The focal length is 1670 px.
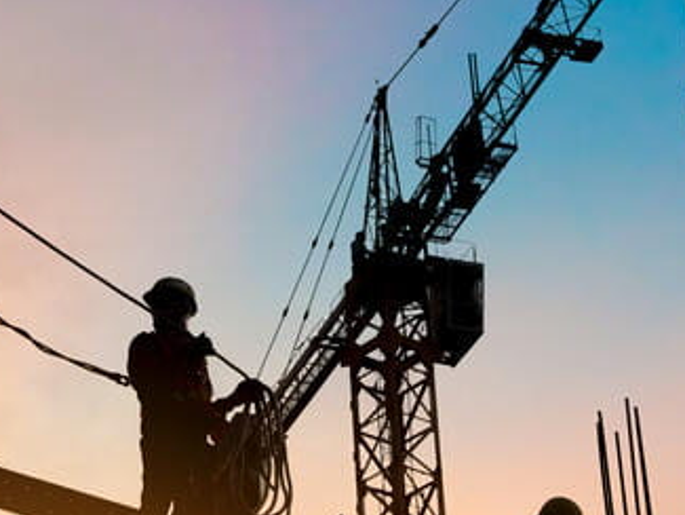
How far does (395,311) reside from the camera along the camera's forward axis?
43485mm

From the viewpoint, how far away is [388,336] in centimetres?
4304

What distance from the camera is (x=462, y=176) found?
44131 mm

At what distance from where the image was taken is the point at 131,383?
12269 mm

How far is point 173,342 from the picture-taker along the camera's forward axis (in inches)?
481

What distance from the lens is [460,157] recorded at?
44191 mm

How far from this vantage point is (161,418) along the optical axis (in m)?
12.1

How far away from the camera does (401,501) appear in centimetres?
4146

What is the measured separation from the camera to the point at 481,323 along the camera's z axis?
42710 millimetres
